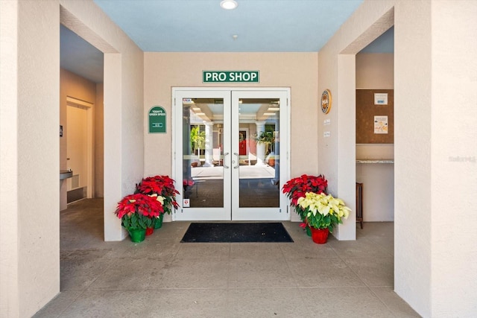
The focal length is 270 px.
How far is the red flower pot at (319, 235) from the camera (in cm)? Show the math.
Edges: (311, 234), (329, 234)
True size ≈ 23.6 cm
Size in pixels = 329 − 311 = 18 px
Distance from the camera = focal length × true size ÷ size in pixels = 270 × 23.6 ÷ 18 = 354.0 cm
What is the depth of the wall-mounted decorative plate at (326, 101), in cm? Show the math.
Edges: (326, 89), (326, 114)
True size ≈ 37.2 cm
Size in pixels = 114 − 89 = 25 px
Distance from the camera = focal length × true size ÷ size in pixels = 270 × 37.2 ÷ 25 = 401.8 cm
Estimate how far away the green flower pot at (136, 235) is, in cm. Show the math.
Edges: (128, 235), (145, 235)
True size ≈ 22.4 cm
Size in pixels = 145 − 128 = 17 px
Distance from the camera = focal length × true size ÷ size in pixels = 270 × 22.4 ÷ 17 = 355.8 cm
